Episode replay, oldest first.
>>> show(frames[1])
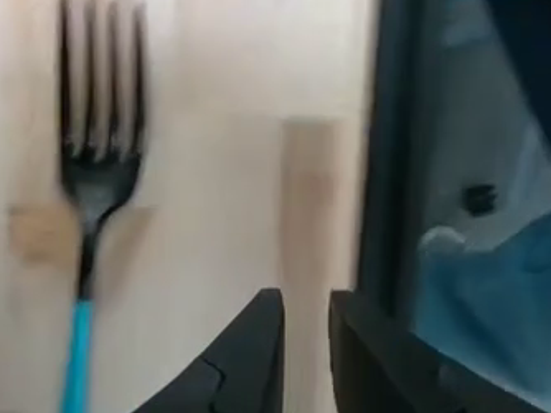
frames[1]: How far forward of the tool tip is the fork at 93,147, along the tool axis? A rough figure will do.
About 45 mm.
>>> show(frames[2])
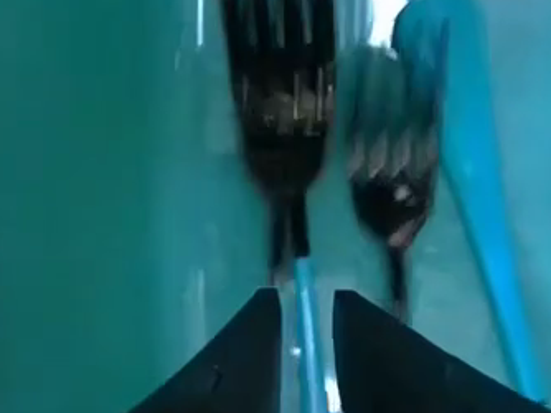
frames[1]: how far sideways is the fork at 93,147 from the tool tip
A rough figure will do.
Left 55 mm.
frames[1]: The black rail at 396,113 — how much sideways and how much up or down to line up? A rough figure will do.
Right 30 mm / up 31 mm.
